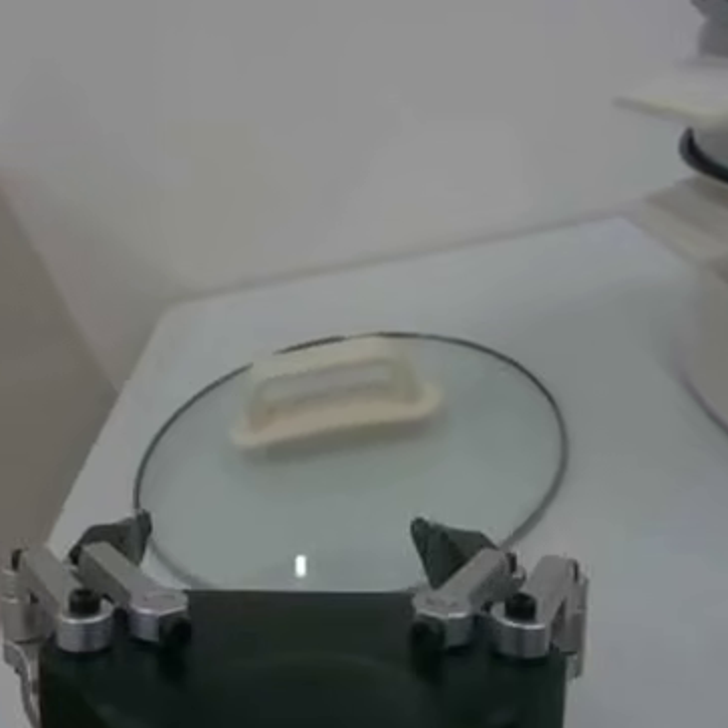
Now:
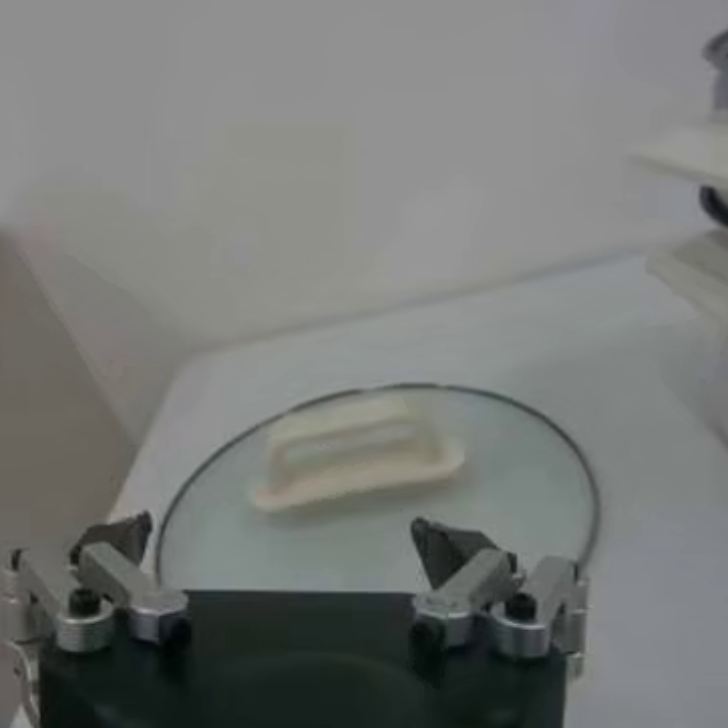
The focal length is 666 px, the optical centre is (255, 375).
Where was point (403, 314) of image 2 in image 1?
[385, 268]
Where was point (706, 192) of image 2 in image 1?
[686, 140]
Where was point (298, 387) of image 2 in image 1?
[280, 334]
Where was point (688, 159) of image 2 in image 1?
[671, 101]
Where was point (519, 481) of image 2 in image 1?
[492, 424]
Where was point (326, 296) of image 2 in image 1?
[310, 247]
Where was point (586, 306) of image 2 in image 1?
[565, 263]
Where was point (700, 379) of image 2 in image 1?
[670, 332]
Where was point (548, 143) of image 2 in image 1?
[536, 99]
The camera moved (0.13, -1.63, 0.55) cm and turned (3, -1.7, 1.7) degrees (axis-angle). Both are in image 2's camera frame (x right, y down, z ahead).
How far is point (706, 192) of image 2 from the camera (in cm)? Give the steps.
Same point in image 1: (686, 140)
Lens distortion: small
Corrected for the turn = (686, 140) rotated by (-3, 1.7, -1.7) degrees = (700, 161)
Parallax in y = 161 - 192 = -31 px
Pixels from centre = 161 - 375 = -214 px
Depth = (focal length * move down - pixels from centre * move ahead) / parallax = (666 * (-1.63) - (-214) * 0.55) / (-31) = (-1085.58 - (-117.7)) / (-31) = -967.88 / (-31) = 31.2 cm
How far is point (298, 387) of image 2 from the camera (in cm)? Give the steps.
Same point in image 1: (280, 334)
Lens distortion: small
Corrected for the turn = (280, 334) rotated by (-3, 1.7, -1.7) degrees = (299, 368)
Parallax in y = 368 - 387 = -19 px
Pixels from centre = 368 - 375 = -7 px
Depth = (focal length * move down - pixels from centre * move ahead) / parallax = (666 * (-1.63) - (-7) * 0.55) / (-19) = (-1085.58 - (-3.85)) / (-19) = -1081.73 / (-19) = 56.9 cm
